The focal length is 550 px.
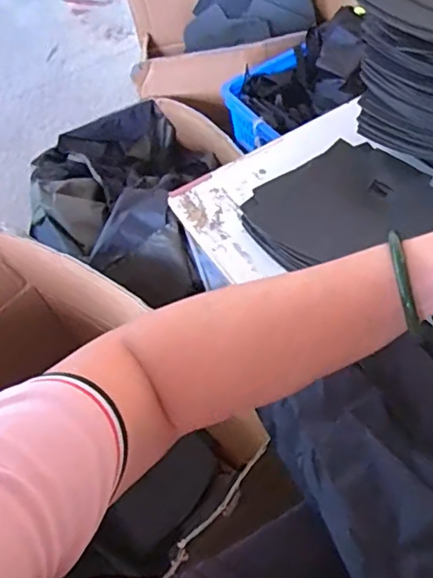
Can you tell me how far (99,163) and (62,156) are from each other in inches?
4.15

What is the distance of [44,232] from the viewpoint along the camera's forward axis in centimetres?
117.2

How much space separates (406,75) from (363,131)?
0.334ft

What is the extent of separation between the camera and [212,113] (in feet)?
4.638

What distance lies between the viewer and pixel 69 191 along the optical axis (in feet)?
3.697

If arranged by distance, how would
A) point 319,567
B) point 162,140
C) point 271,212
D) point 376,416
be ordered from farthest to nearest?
1. point 162,140
2. point 271,212
3. point 319,567
4. point 376,416

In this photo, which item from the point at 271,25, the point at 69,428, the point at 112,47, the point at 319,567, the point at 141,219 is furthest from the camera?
the point at 112,47

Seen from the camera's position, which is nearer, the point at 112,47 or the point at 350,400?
the point at 350,400

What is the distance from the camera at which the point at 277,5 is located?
4.958 feet

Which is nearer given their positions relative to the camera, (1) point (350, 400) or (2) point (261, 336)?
(2) point (261, 336)

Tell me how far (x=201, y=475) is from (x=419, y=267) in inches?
33.36

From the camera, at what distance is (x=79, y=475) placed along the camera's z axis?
0.956ft

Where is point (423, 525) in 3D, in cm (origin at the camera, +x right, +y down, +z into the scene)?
(17.4, 19.6, 45.1)

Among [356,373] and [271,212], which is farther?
[271,212]

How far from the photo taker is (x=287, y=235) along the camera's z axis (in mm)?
690

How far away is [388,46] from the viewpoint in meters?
0.638

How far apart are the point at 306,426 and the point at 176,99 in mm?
1049

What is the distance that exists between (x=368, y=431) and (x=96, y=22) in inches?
96.31

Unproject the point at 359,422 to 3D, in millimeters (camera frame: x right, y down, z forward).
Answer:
(138, 126, 518)

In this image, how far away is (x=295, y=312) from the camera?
13.01 inches

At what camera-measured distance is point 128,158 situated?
4.342ft

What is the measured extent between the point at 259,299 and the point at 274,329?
0.068ft

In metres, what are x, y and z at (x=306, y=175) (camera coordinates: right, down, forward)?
(0.121, -0.151, 0.710)
